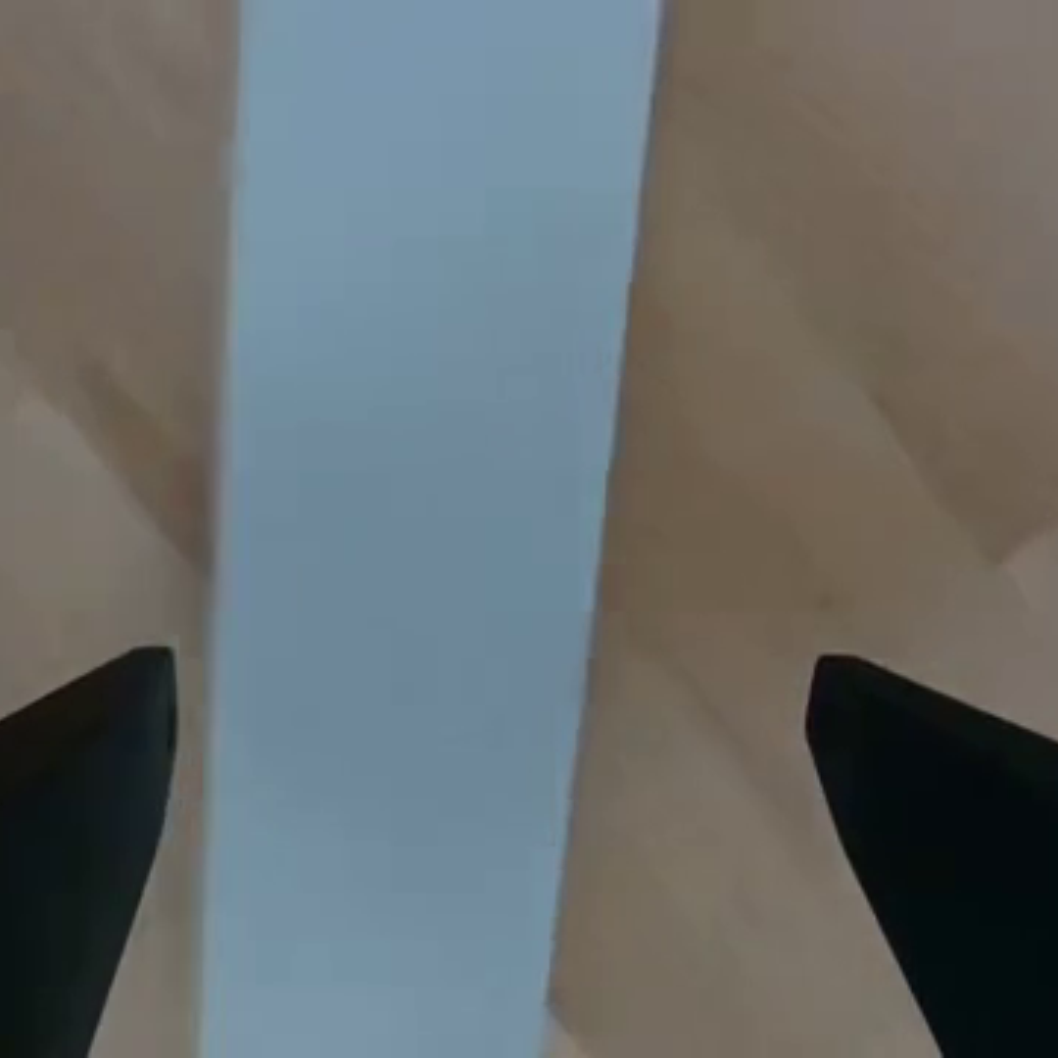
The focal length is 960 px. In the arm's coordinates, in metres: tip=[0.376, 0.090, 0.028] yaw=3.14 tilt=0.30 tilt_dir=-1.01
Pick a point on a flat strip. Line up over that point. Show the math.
Flat strip: pixel (421, 468)
Spot straight below the gripper: (499, 656)
Error right in the picture ≈ -0.010 m
Error up in the picture ≈ 0.026 m
Picture right, in the arm's axes = (cos(yaw), sin(yaw)) = (cos(3.14), sin(3.14)) = (-1.000, 0.002)
Picture up, in the arm's axes = (-sin(yaw), cos(yaw)) = (-0.002, -1.000)
Move = error right * picture right + error up * picture up = -0.010 * (-1.000, 0.002) + 0.026 * (-0.002, -1.000) = (0.010, -0.026) m
Goal = tip + move = (0.376, 0.090) + (0.010, -0.026) = (0.386, 0.064) m
Distance to move = sqrt(0.010^2 + (-0.026)^2) = 0.028 m
Already lined up (within 0.02 m)? 0.028 >= 0.02, so no
